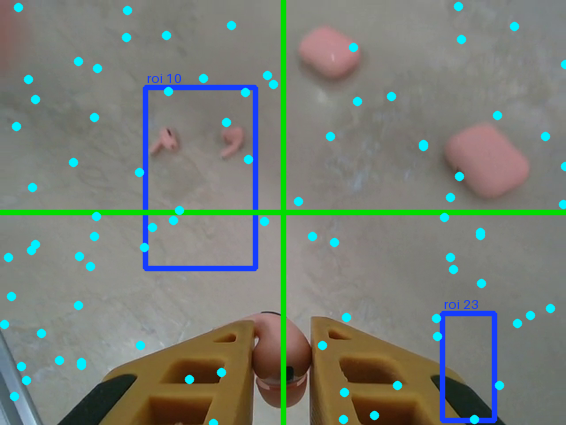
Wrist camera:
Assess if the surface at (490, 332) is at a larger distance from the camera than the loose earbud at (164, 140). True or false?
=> false
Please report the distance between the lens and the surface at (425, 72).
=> I'd estimate 33.6 cm.
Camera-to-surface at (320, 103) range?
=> Estimated at 34.0 cm.
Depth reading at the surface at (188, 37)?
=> Maybe 41.1 cm.
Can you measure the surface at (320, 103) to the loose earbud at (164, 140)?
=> Estimated: 15.6 cm.
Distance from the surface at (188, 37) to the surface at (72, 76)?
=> They're about 14.8 cm apart.
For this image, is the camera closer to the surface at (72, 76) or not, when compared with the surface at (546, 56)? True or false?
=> false
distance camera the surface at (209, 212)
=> Around 30.8 cm.
